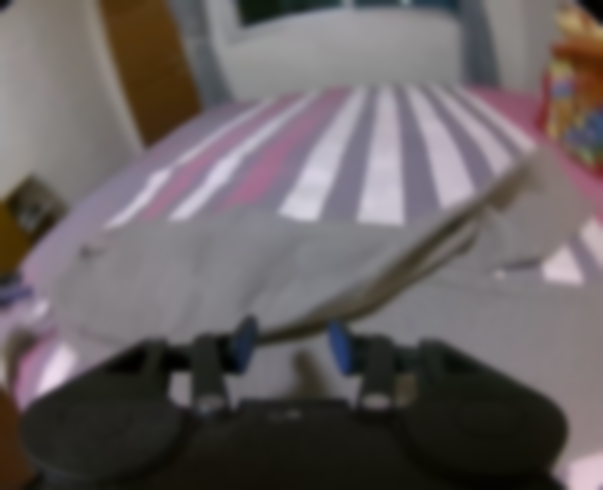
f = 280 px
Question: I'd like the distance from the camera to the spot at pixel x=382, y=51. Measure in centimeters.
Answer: roughly 138.5 cm

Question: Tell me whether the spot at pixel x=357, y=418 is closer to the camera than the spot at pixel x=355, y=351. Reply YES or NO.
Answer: YES

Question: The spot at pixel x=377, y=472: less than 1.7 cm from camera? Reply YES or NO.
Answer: NO

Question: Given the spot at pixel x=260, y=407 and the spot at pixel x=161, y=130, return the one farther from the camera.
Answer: the spot at pixel x=161, y=130

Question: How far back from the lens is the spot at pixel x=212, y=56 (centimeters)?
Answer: roughly 151.9 cm

